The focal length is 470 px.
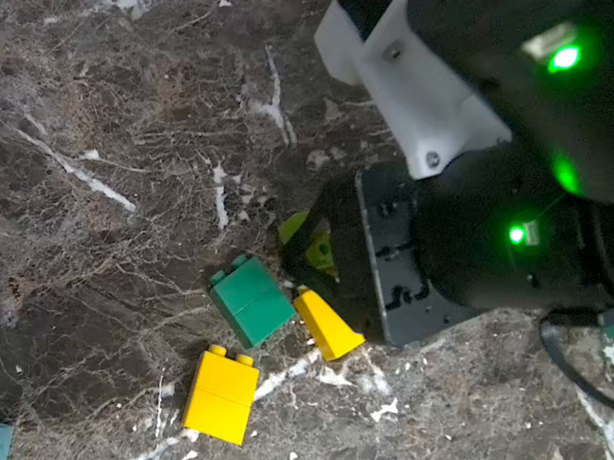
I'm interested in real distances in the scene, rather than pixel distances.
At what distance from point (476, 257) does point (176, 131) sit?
19.1 centimetres

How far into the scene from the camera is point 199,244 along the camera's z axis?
27.8 centimetres

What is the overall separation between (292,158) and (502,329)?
0.165 meters

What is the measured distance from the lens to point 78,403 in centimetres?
22.3

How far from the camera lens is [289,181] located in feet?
1.031

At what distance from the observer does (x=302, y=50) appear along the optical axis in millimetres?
352

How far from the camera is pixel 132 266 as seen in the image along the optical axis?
25.8 centimetres

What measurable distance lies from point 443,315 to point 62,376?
186mm

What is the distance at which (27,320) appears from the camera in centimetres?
22.6

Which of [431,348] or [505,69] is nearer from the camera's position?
[505,69]

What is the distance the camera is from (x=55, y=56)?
28.3cm

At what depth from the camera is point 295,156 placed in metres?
0.322

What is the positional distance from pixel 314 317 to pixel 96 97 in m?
0.185

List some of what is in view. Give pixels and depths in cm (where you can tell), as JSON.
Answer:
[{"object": "dark green brick", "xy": [246, 294], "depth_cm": 26.3}, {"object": "lime brick", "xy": [314, 244], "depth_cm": 26.2}, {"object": "small yellow brick", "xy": [326, 325]}]

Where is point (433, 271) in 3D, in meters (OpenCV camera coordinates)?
(0.045, 0.016, 0.200)

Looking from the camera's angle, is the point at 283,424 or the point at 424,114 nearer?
the point at 424,114

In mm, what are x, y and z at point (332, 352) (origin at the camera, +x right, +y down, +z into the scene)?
(12, 64, 271)

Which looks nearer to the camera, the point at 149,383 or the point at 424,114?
the point at 424,114
